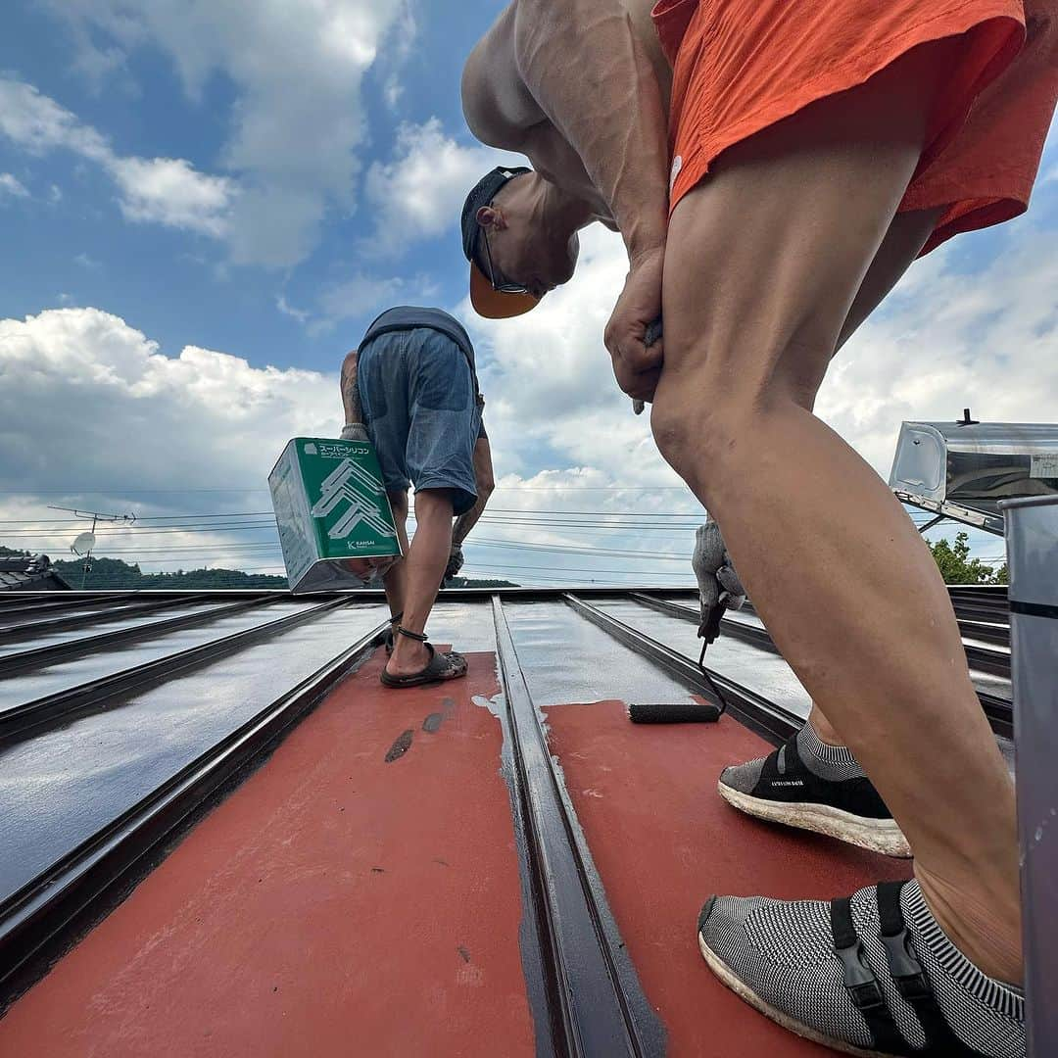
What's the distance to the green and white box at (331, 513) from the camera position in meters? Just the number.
1.393
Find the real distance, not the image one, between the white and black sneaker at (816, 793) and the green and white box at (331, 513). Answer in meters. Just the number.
1.031
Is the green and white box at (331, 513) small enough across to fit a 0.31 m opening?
yes
